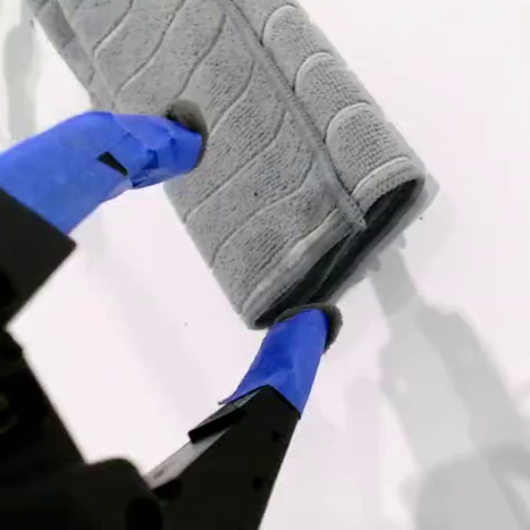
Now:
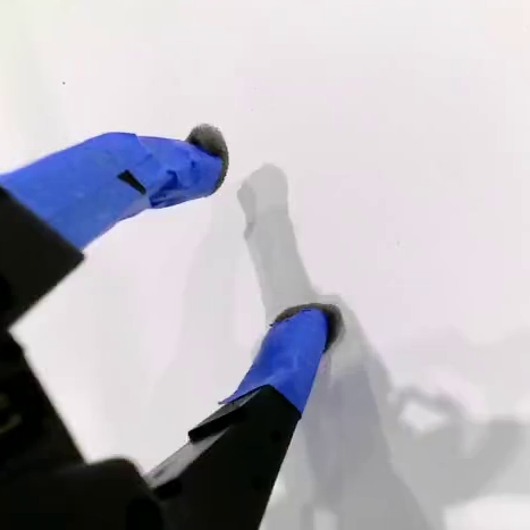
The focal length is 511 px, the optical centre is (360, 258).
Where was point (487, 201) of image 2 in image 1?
[515, 324]
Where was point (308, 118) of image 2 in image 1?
[366, 296]
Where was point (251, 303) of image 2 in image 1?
[359, 441]
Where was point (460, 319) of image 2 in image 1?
[525, 411]
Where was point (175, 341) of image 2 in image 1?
[303, 489]
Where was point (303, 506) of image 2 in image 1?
out of view
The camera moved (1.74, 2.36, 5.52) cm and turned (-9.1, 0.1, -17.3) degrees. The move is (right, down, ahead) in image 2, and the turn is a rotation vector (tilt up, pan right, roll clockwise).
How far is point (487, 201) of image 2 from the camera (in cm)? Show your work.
In image 1: (515, 324)
Lens distortion: small
Without the rotation = (515, 324) rotated by (9.1, -0.1, 17.3) degrees = (498, 286)
Shift in y = 286 - 201 = 85 px
Pixels from centre = 286 - 258 = 28 px
Depth = (focal length * move down - pixels from centre * move ahead) / shift = (511 * 2.36 - 28 * 5.52) / 85 = (1205.96 - 154.56) / 85 = 1051.4 / 85 = 12.4 cm
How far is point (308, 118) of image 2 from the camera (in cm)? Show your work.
In image 1: (366, 296)
Lens distortion: small
Without the rotation = (366, 296) rotated by (9.1, -0.1, 17.3) degrees = (366, 216)
Shift in y = 216 - 118 = 98 px
Pixels from centre = 216 - 258 = -42 px
Depth = (focal length * move down - pixels from centre * move ahead) / shift = (511 * 2.36 - (-42) * 5.52) / 98 = (1205.96 - (-231.84)) / 98 = 1437.8 / 98 = 14.7 cm
